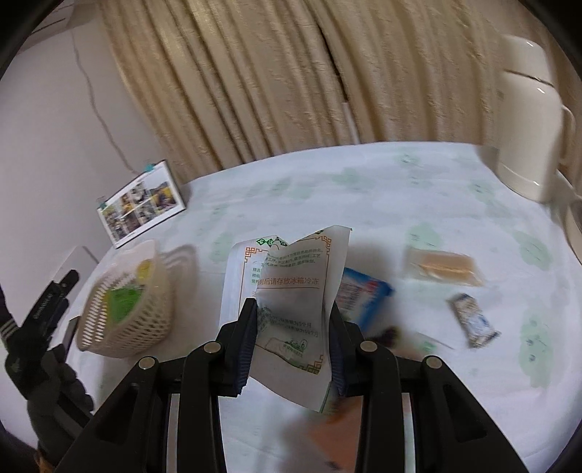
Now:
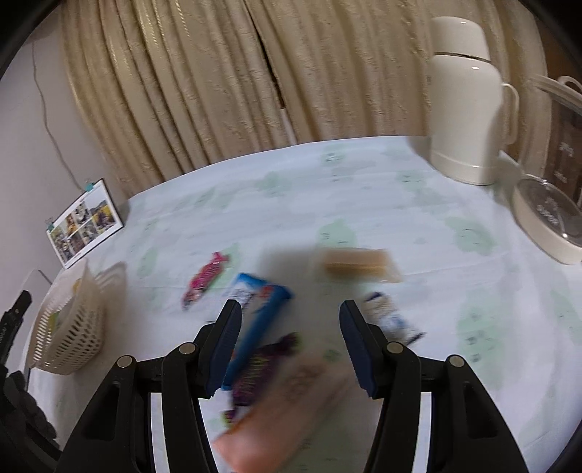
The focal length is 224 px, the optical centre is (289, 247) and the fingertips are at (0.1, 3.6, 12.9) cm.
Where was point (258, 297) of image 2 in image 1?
[365, 291]
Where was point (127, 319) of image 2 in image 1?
[201, 304]
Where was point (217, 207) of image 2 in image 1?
[297, 198]
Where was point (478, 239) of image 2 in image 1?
[539, 255]
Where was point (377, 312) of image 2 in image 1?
[466, 311]
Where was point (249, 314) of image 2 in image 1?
[357, 308]
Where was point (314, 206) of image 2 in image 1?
[398, 206]
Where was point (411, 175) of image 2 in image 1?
[481, 185]
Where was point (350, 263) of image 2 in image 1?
[443, 265]
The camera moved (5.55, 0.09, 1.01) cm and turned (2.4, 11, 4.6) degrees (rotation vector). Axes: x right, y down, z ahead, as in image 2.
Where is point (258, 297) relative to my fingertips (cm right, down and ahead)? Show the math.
Same point in image 1: (365, 291)
Lens distortion: too large to triangulate
Estimated depth ≈ 17.3 cm
Right of the camera = (x - centre x) · depth / focal length = (258 - 289) · 17.3 / 224 = -2.4 cm
Down from the camera = (y - centre y) · depth / focal length = (297 - 247) · 17.3 / 224 = 3.9 cm
From the fingertips = (right, down, depth) - fingertips = (-2.4, 3.9, 17.3) - (0.1, 3.6, 12.9) = (-2.5, 0.3, 4.4) cm
Would closing now pinch that exact spot? no
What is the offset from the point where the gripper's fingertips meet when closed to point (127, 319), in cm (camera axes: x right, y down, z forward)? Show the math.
Same point in image 1: (201, 304)
Lens distortion: too large to triangulate
Estimated depth ≈ 21.5 cm
Right of the camera ≈ -20.2 cm
Down from the camera ≈ 9.0 cm
From the fingertips = (right, down, depth) - fingertips = (-20.2, 9.0, 21.5) - (0.1, 3.6, 12.9) = (-20.3, 5.4, 8.6) cm
Would closing now pinch that exact spot? no
